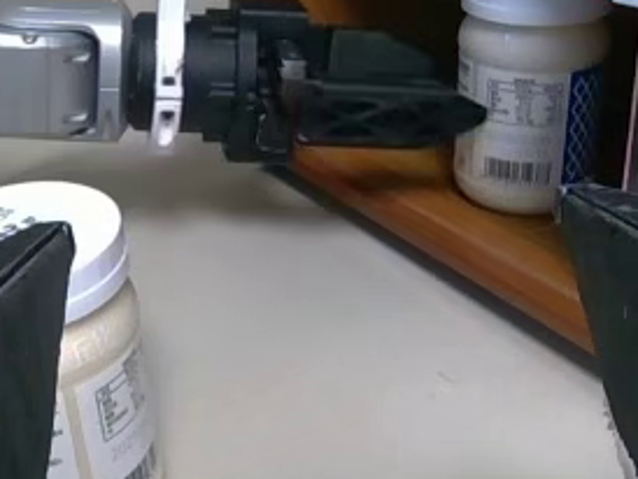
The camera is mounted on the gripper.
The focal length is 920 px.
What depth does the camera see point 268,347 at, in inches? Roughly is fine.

Estimated at 12 inches.

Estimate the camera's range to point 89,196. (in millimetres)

About 237 millimetres from the camera.

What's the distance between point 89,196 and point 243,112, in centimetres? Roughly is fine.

Around 10 centimetres, point to point.

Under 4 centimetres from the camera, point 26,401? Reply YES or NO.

NO

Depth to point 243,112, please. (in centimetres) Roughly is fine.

Roughly 33 centimetres.

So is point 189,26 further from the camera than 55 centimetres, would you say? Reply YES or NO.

NO

